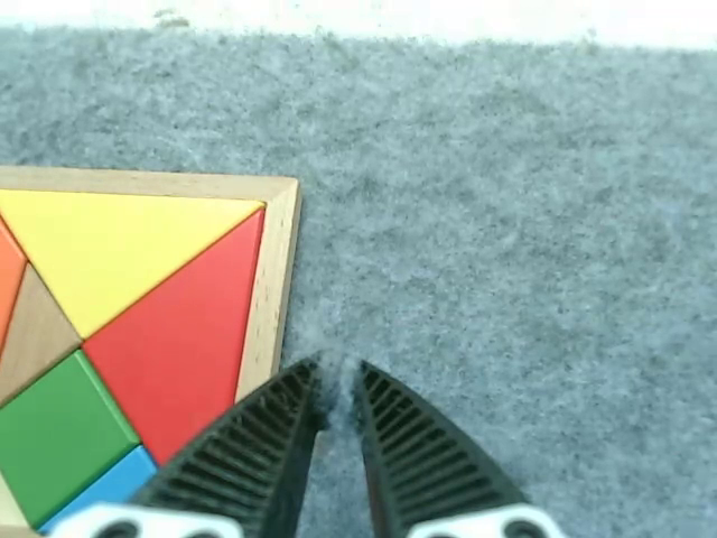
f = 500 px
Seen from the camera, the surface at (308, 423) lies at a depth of 10.9 cm.
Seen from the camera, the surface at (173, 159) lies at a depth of 18.3 cm.
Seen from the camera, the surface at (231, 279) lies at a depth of 15.7 cm.
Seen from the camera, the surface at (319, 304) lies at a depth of 16.3 cm.
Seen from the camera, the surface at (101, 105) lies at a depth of 19.3 cm.
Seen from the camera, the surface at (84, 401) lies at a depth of 14.6 cm.
